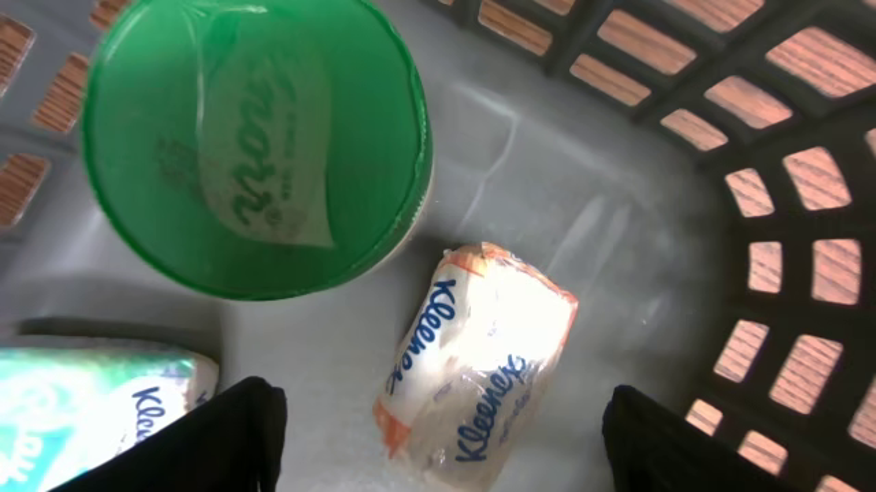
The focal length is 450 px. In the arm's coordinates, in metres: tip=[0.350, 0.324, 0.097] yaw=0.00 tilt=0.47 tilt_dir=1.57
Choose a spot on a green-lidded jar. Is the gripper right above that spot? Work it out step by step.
Green-lidded jar: pixel (256, 135)
Going straight down, the gripper lands at: (434, 404)
Offset right in the picture ≈ -0.035 m
Offset up in the picture ≈ 0.055 m
Picture right, in the arm's axes = (cos(yaw), sin(yaw)) = (cos(0.00), sin(0.00)) = (1.000, 0.000)
Picture up, in the arm's axes = (-sin(yaw), cos(yaw)) = (0.000, 1.000)
Move = offset right * picture right + offset up * picture up = -0.035 * (1.000, 0.000) + 0.055 * (0.000, 1.000) = (-0.035, 0.055) m
Target = tip + move = (0.350, 0.324) + (-0.035, 0.055) = (0.315, 0.379) m
Length of the move = sqrt((-0.035)^2 + 0.055^2) = 0.065 m
Lined up (within 0.02 m)? 0.065 >= 0.02, so no
